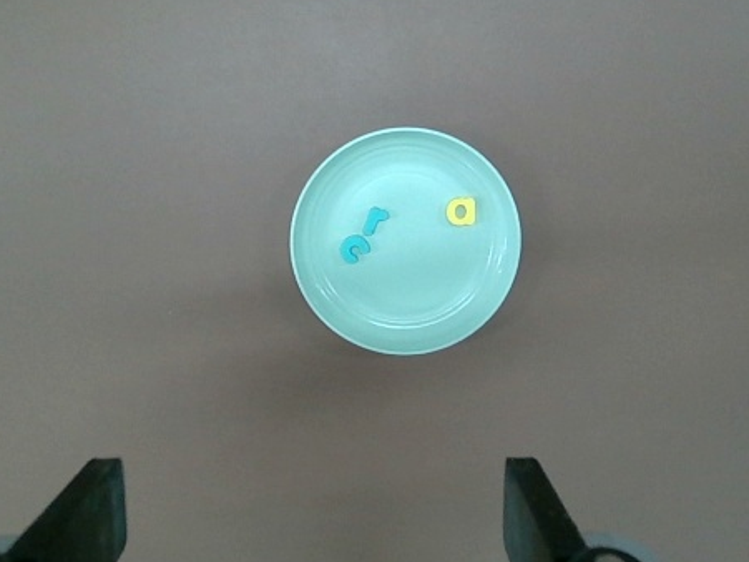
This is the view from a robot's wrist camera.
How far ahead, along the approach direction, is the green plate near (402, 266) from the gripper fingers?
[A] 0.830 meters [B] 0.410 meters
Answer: B
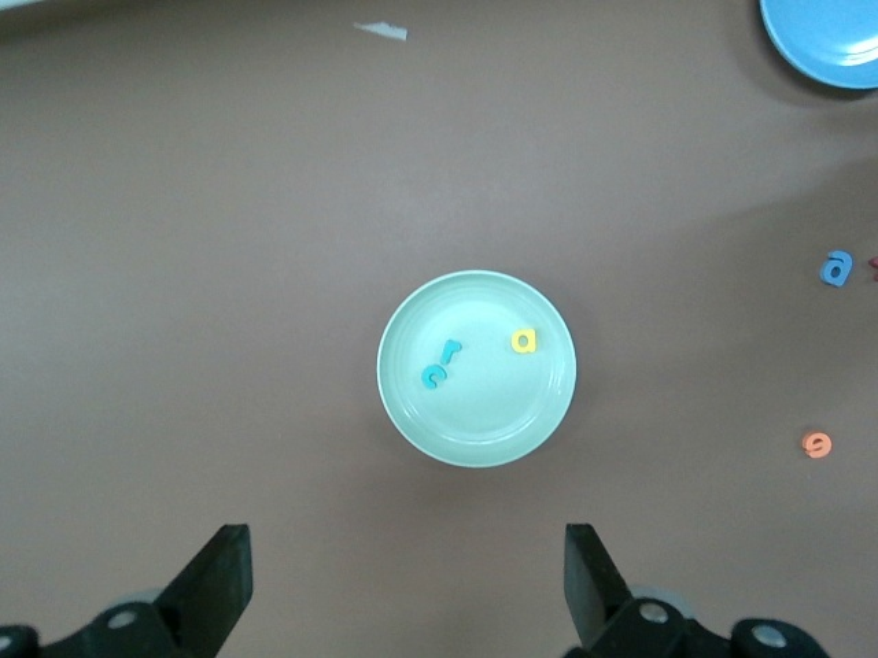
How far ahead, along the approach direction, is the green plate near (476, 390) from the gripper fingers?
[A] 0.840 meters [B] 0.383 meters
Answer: B
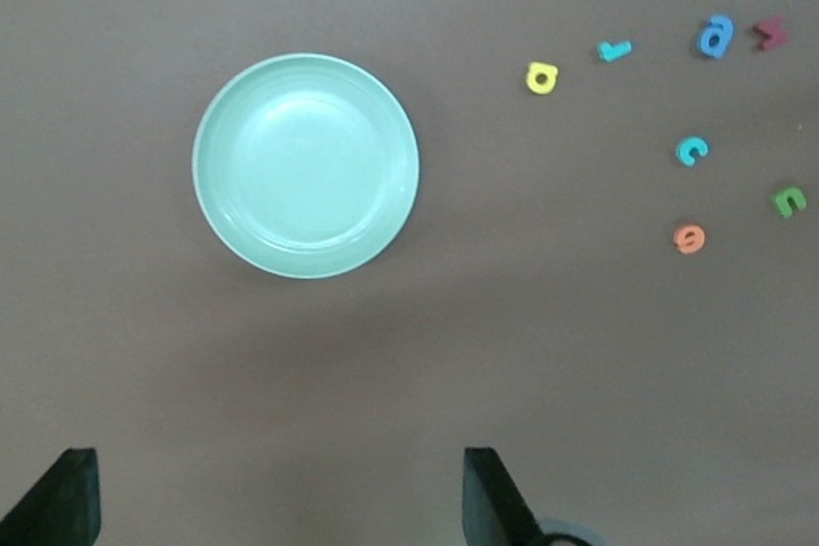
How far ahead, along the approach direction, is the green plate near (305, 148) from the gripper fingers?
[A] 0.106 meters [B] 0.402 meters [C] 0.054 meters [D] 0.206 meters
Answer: B
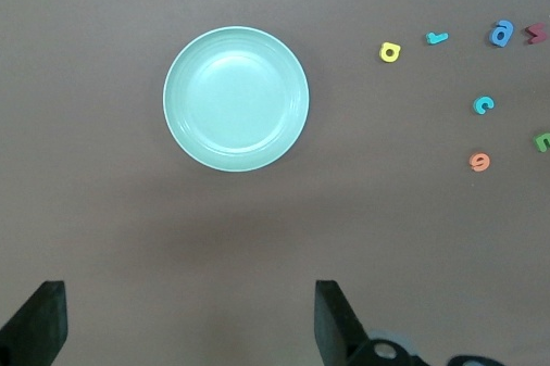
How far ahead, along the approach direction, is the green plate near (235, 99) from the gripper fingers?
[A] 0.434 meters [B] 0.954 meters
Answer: A
